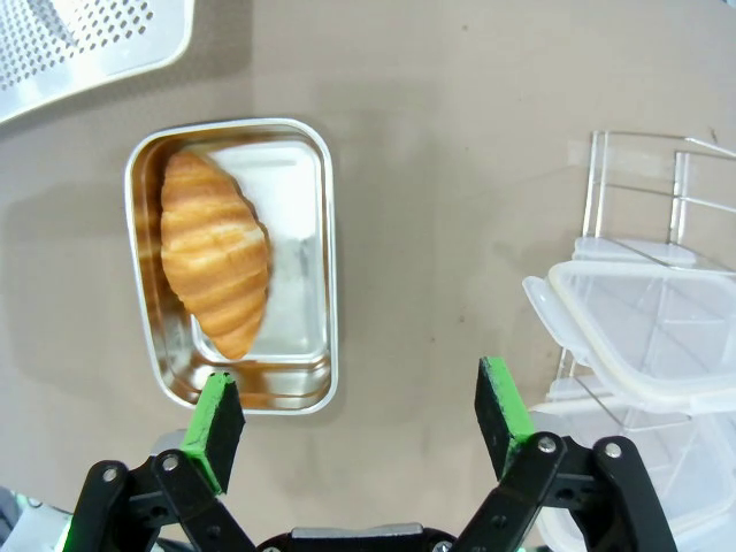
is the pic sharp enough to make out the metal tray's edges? Yes, the tray's rim is clear enough to make out.
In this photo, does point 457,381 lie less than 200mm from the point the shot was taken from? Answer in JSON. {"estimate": false}
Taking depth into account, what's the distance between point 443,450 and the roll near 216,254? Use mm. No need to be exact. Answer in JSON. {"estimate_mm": 236}
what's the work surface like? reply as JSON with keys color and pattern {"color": "beige", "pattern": "plain"}
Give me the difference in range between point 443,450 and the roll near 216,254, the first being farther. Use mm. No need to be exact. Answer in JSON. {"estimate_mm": 80}
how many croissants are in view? just one
